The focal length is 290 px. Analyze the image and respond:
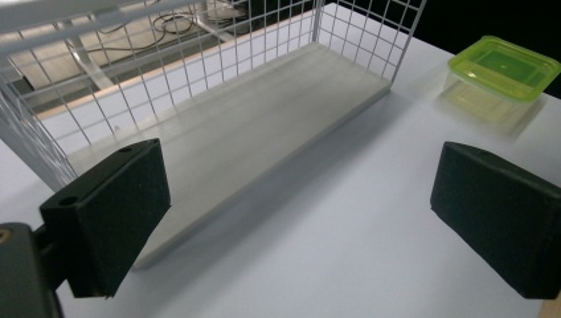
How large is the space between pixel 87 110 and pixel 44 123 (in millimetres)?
48

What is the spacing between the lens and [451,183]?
0.284 ft

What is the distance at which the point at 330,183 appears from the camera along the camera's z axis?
0.310 meters

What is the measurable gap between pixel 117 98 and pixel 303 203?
0.287 metres

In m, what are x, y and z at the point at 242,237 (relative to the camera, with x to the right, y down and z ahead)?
(-0.035, 0.072, 0.263)

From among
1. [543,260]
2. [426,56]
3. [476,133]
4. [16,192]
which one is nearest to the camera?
[543,260]

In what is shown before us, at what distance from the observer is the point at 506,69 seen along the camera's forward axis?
420 mm

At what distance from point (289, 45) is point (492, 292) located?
1.417ft

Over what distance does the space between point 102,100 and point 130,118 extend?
0.060 metres

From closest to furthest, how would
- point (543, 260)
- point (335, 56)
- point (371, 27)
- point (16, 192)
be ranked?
point (543, 260), point (16, 192), point (335, 56), point (371, 27)

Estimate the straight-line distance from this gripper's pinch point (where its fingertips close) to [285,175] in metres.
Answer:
0.201

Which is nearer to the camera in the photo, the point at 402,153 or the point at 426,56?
the point at 402,153

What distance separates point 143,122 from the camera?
0.329m

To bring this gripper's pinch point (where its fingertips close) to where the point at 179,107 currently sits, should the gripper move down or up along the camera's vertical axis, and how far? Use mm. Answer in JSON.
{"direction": "up", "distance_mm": 65}

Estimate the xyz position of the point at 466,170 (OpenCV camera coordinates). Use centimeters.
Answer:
(5.3, 0.3, 8.1)

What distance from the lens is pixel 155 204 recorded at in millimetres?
88

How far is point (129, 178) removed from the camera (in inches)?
2.95

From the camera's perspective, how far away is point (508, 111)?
0.410 metres

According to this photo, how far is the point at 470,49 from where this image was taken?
0.415 metres

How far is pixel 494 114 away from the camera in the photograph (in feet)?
1.325

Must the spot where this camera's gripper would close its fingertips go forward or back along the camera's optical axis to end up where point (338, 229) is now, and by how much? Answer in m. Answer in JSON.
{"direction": "forward", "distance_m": 0.163}

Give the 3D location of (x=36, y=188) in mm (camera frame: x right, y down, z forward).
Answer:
(-243, 29, 283)

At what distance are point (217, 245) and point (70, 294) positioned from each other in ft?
0.383

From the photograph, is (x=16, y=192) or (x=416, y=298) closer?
(x=416, y=298)

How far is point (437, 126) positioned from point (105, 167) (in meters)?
0.399

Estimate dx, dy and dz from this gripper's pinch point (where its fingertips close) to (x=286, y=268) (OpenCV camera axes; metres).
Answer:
(-0.005, 0.092, 0.136)

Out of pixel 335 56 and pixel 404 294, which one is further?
pixel 335 56
